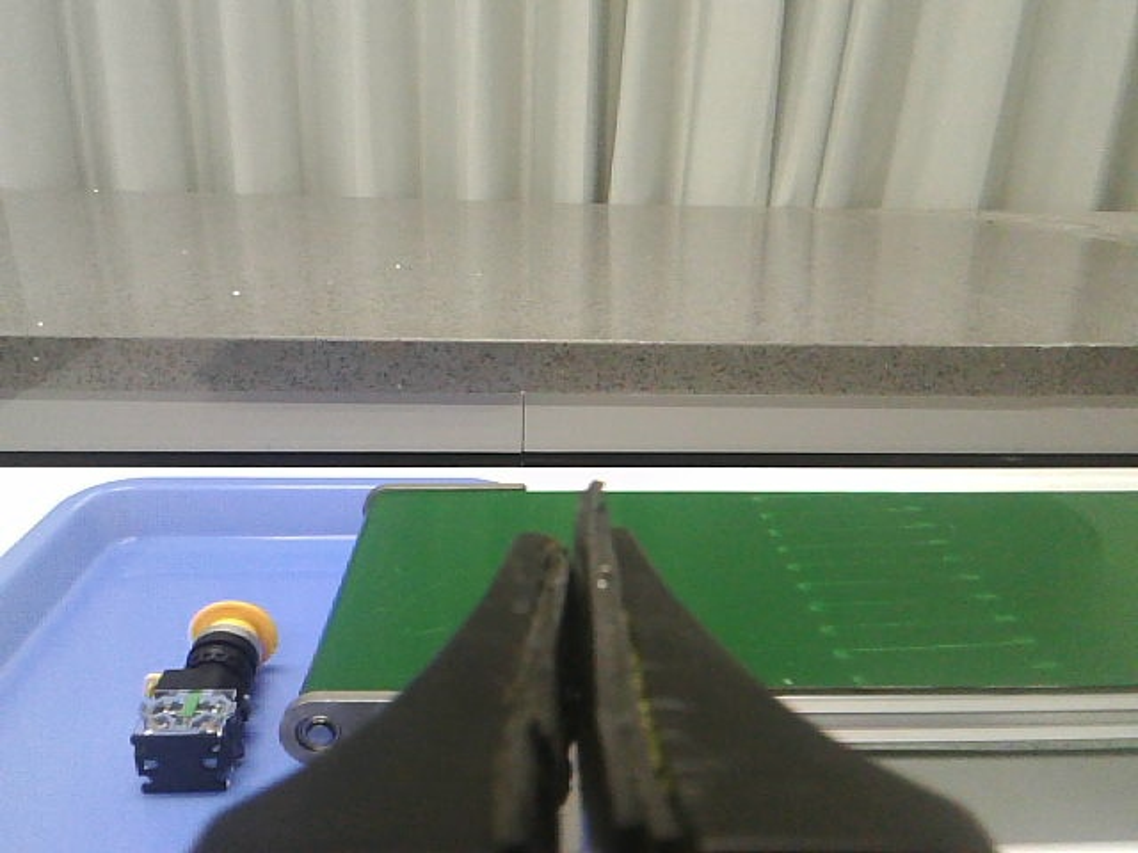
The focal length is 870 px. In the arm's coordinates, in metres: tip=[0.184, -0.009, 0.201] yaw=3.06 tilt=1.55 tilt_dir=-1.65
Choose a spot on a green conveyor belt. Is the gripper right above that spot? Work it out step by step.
Green conveyor belt: pixel (712, 576)
Going straight down, the gripper lands: below the image
Error right in the image ≈ 0.067 m
Error up in the image ≈ 0.219 m
Image right, in the arm's axes = (cos(yaw), sin(yaw)) = (cos(3.06), sin(3.06)) = (-0.997, 0.082)
Image up, in the arm's axes = (-sin(yaw), cos(yaw)) = (-0.082, -0.997)
Move = error right · image right + error up · image up = 0.067 · (-0.997, 0.082) + 0.219 · (-0.082, -0.997) = (-0.085, -0.213) m
Target = tip + move = (0.184, -0.009) + (-0.085, -0.213) = (0.099, -0.222) m
Distance to move = √((-0.085)² + (-0.213)²) = 0.229 m
Lined up (within 0.02 m)? 0.229 ≥ 0.02, so no
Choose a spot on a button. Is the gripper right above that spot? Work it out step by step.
Button: pixel (201, 699)
Going straight down, the gripper lands: below the image
Error right in the image ≈ -0.139 m
Error up in the image ≈ 0.185 m
Image right, in the arm's axes = (cos(yaw), sin(yaw)) = (cos(3.06), sin(3.06)) = (-0.997, 0.082)
Image up, in the arm's axes = (-sin(yaw), cos(yaw)) = (-0.082, -0.997)
Move = error right · image right + error up · image up = -0.139 · (-0.997, 0.082) + 0.185 · (-0.082, -0.997) = (0.123, -0.196) m
Target = tip + move = (0.184, -0.009) + (0.123, -0.196) = (0.307, -0.205) m
Distance to move = √(0.123² + (-0.196)²) = 0.231 m
Lined up (within 0.02 m)? 0.231 ≥ 0.02, so no
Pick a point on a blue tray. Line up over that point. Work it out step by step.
Blue tray: pixel (107, 589)
Going straight down, the gripper lands: below the image
Error right in the image ≈ -0.232 m
Error up in the image ≈ 0.297 m
Image right, in the arm's axes = (cos(yaw), sin(yaw)) = (cos(3.06), sin(3.06)) = (-0.997, 0.082)
Image up, in the arm's axes = (-sin(yaw), cos(yaw)) = (-0.082, -0.997)
Move = error right · image right + error up · image up = -0.232 · (-0.997, 0.082) + 0.297 · (-0.082, -0.997) = (0.207, -0.315) m
Target = tip + move = (0.184, -0.009) + (0.207, -0.315) = (0.391, -0.324) m
Distance to move = √(0.207² + (-0.315)²) = 0.377 m
Lined up to begin with (within 0.02 m)? 0.377 ≥ 0.02, so no
